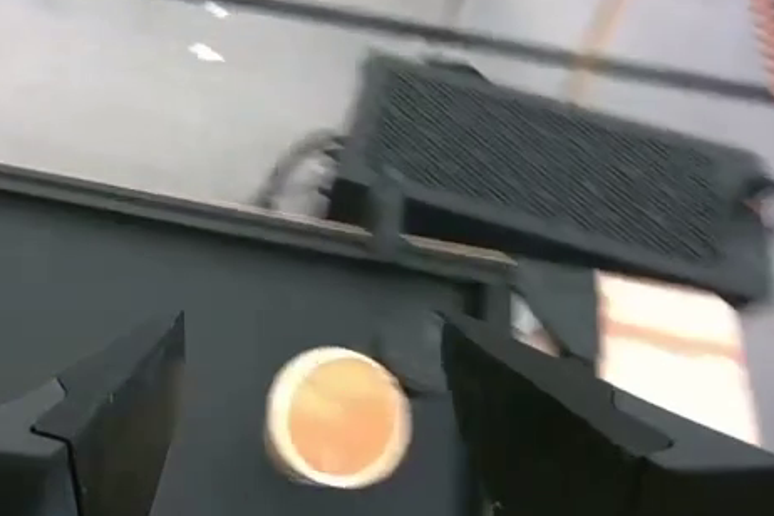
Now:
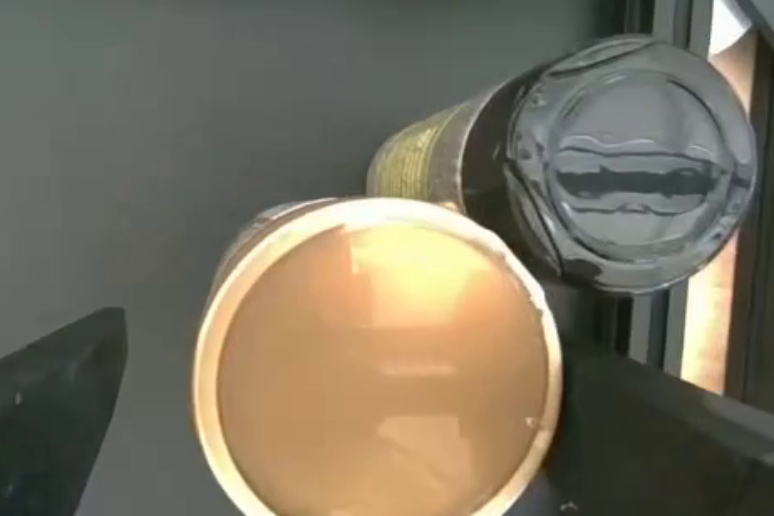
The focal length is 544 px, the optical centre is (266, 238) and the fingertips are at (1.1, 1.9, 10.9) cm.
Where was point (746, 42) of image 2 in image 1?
[543, 332]
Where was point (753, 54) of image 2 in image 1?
[550, 339]
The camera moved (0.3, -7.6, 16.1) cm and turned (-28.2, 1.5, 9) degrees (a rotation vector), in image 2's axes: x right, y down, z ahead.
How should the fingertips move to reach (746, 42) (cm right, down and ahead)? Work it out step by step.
Same point in image 1: (543, 332)
Lens distortion: small
Without the rotation = (543, 332) rotated by (28.2, -1.5, -9) degrees = (530, 12)
Parallax in x = 530 − 746 = -216 px
Pixels from centre = 530 − 266 = 264 px
Depth = (focal length × move right − pixels from centre × move ahead) / parallax = (544 × 0.3 − 264 × 16.1) / (-216) = (163.2 − 4250.4) / (-216) = -4087.2 / (-216) = 18.9 cm
Right of the camera ≈ 16.9 cm
Down from the camera ≈ -6.9 cm
Offset = (right, down, depth) − fingertips = (16.9, -6.9, 18.9) − (1.1, 1.9, 10.9) = (15.8, -8.8, 8.0) cm
Between the fingers? no
